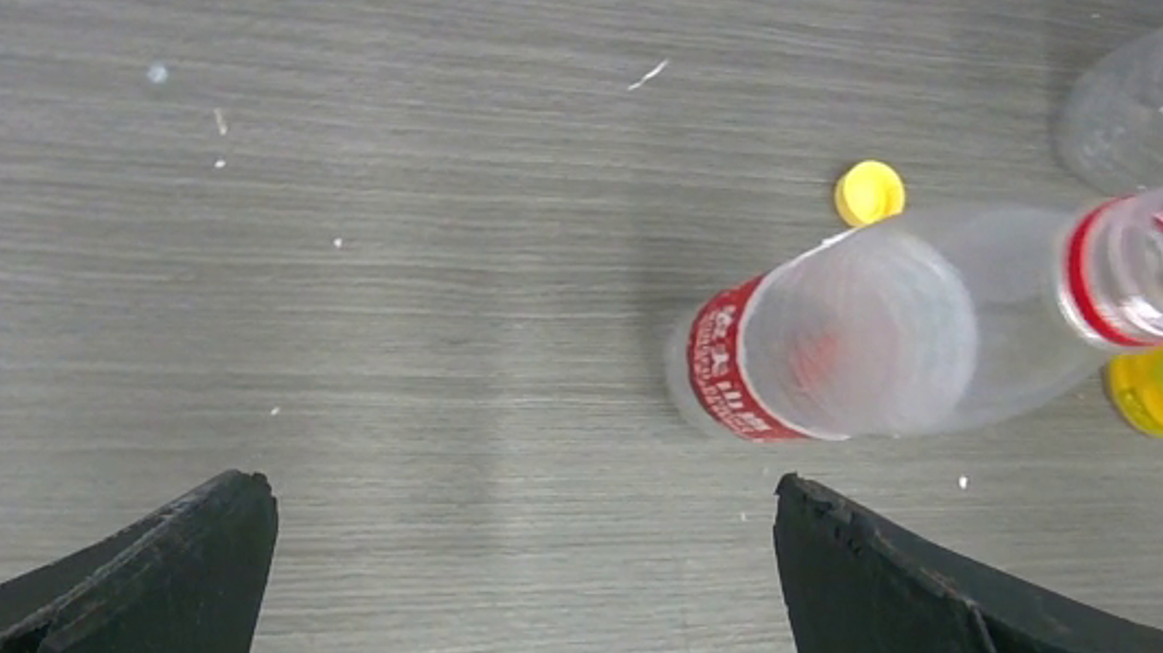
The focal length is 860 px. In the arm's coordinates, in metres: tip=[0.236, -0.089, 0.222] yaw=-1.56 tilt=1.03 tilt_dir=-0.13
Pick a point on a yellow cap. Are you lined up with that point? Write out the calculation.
Yellow cap: pixel (870, 193)
Going straight down, the gripper lands at: (417, 509)
Offset right in the picture ≈ 0.207 m
Offset up in the picture ≈ 0.145 m
Picture right, in the arm's axes = (cos(yaw), sin(yaw)) = (cos(-1.56), sin(-1.56)) = (0.011, -1.000)
Picture up, in the arm's axes = (-sin(yaw), cos(yaw)) = (1.000, 0.011)
Move = offset right × picture right + offset up × picture up = 0.207 × (0.011, -1.000) + 0.145 × (1.000, 0.011) = (0.147, -0.205) m
Goal = tip + move = (0.236, -0.089) + (0.147, -0.205) = (0.383, -0.294) m
Distance to move = √(0.147² + (-0.205)²) = 0.252 m
Lined up (within 0.02 m)? 0.252 ≥ 0.02, so no
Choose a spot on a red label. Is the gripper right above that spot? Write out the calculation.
Red label: pixel (712, 345)
Going straight down, the gripper lands at: (417, 509)
Offset right in the picture ≈ 0.099 m
Offset up in the picture ≈ 0.058 m
Picture right, in the arm's axes = (cos(yaw), sin(yaw)) = (cos(-1.56), sin(-1.56)) = (0.011, -1.000)
Picture up, in the arm's axes = (-sin(yaw), cos(yaw)) = (1.000, 0.011)
Move = offset right × picture right + offset up × picture up = 0.099 × (0.011, -1.000) + 0.058 × (1.000, 0.011) = (0.059, -0.098) m
Goal = tip + move = (0.236, -0.089) + (0.059, -0.098) = (0.295, -0.187) m
Distance to move = √(0.059² + (-0.098)²) = 0.114 m
Lined up (within 0.02 m)? 0.114 ≥ 0.02, so no
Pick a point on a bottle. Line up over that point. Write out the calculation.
Bottle: pixel (1150, 117)
Going straight down, the gripper lands at: (417, 509)
Offset right in the picture ≈ 0.320 m
Offset up in the picture ≈ 0.173 m
Picture right, in the arm's axes = (cos(yaw), sin(yaw)) = (cos(-1.56), sin(-1.56)) = (0.011, -1.000)
Picture up, in the arm's axes = (-sin(yaw), cos(yaw)) = (1.000, 0.011)
Move = offset right × picture right + offset up × picture up = 0.320 × (0.011, -1.000) + 0.173 × (1.000, 0.011) = (0.177, -0.318) m
Goal = tip + move = (0.236, -0.089) + (0.177, -0.318) = (0.413, -0.407) m
Distance to move = √(0.177² + (-0.318)²) = 0.364 m
Lined up already (within 0.02 m)? 0.364 ≥ 0.02, so no
